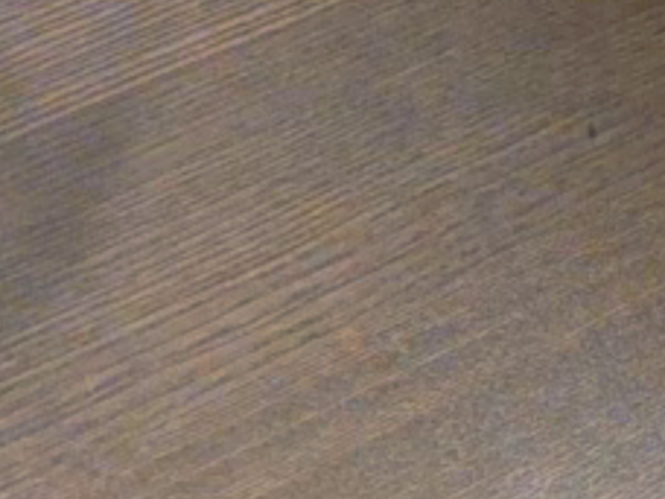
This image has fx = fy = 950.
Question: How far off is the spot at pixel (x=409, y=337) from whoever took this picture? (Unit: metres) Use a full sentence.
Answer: The distance between the lens and the spot at pixel (x=409, y=337) is 0.311 meters.

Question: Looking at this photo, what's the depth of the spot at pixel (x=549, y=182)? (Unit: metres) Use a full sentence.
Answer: The camera's distance to the spot at pixel (x=549, y=182) comes out to 0.323 meters.

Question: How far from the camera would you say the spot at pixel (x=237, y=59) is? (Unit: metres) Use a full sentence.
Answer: The camera sees the spot at pixel (x=237, y=59) at a depth of 0.343 meters.

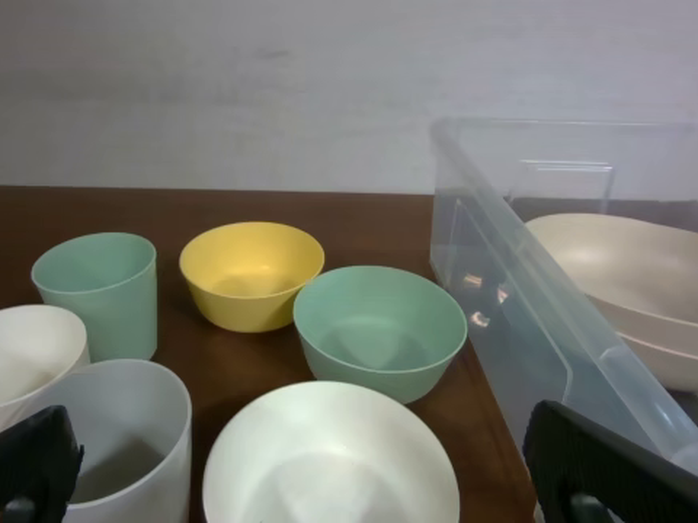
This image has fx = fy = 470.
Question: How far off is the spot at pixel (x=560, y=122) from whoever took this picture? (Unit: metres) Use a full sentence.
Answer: The distance between the lens and the spot at pixel (x=560, y=122) is 0.447 meters.

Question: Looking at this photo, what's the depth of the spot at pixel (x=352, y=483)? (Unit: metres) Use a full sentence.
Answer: The camera's distance to the spot at pixel (x=352, y=483) comes out to 0.265 meters.

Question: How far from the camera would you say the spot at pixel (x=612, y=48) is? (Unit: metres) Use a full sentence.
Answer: The camera sees the spot at pixel (x=612, y=48) at a depth of 0.560 meters.

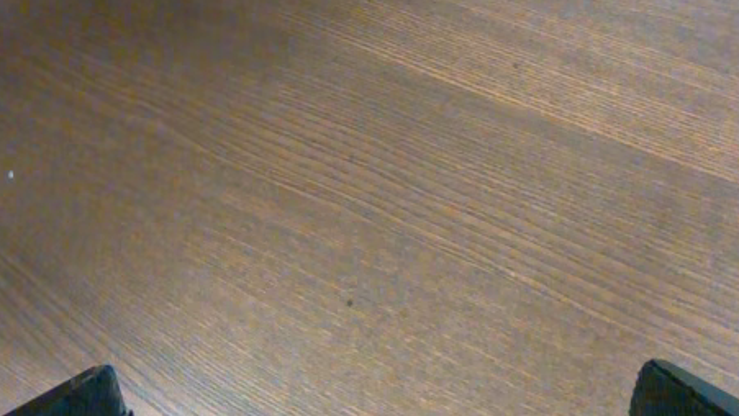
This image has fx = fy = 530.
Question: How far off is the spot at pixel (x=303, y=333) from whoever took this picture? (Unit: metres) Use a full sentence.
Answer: The distance between the lens and the spot at pixel (x=303, y=333) is 0.328 meters.

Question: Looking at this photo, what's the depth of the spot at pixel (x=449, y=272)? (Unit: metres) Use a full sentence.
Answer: The camera's distance to the spot at pixel (x=449, y=272) comes out to 0.320 meters.

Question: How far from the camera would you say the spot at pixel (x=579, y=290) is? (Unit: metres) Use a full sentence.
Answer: The camera sees the spot at pixel (x=579, y=290) at a depth of 0.303 meters.

